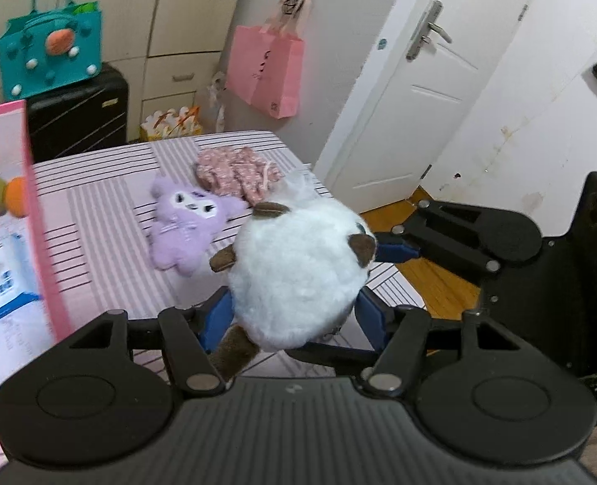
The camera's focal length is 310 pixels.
[request] Need the closer of the hanging pink bag seen at (266,71) and the purple plush seen at (189,225) to the camera.
[reply] The purple plush is nearer.
[request] How far from the camera would you say the pink floral cloth seen at (239,173) is, in millimetres?
[reply] About 363mm from the camera.
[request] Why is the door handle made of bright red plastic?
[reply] The door handle is not bright red; it is a silver-coloured metallic handle.
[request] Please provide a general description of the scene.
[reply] A black gripper is positioned around a fluffy white plush item with brown parts above a table with a patterned covering. A purple plush toy and a bunched pink item also lie on the table. In the background there are a black case, a teal bag, a pink bag, pale cabinets and a white door.
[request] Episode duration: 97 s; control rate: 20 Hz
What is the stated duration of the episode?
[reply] The stated duration of the episode is 97 s.
[request] ok so the teal bag seen at (51,59) and the black suitcase seen at (76,117), which one is further away from the camera in this shot
[reply] The black suitcase.
[request] How far away from the viewer does the white door seen at (417,88) sit, in millimetres?
[reply] Looks like 943mm.
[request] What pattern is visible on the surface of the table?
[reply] Stripes
